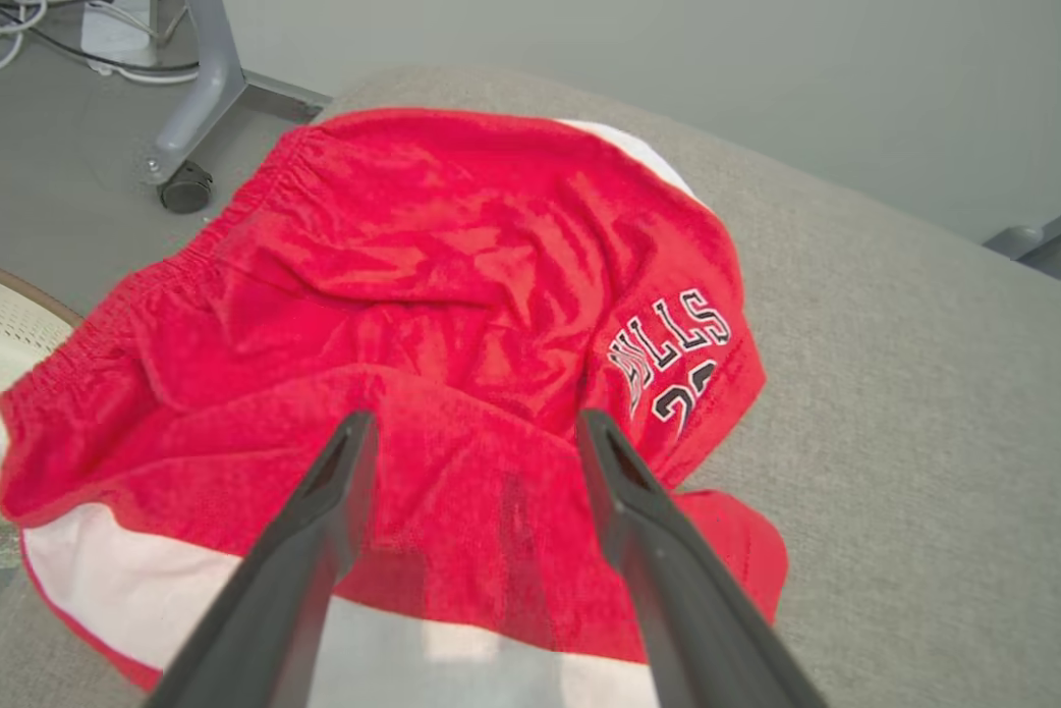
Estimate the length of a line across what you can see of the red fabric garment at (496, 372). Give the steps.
Physical size ≈ 23.4 cm
Endpoints: (119, 285), (732, 427)
Size in pixels = sqrt((732 - 119)^2 + (427 - 285)^2) = 629 px
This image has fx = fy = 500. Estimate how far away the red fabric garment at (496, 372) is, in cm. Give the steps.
Depth = focal length * physical size / size in pixels = 500 * 23.4 / 629 = 18.6 cm
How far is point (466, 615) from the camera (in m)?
0.145
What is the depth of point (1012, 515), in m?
0.198
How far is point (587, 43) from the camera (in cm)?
48.0
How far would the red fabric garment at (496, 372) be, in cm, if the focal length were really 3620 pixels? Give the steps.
Depth = focal length * physical size / size in pixels = 3620 * 23.4 / 629 = 134.7 cm
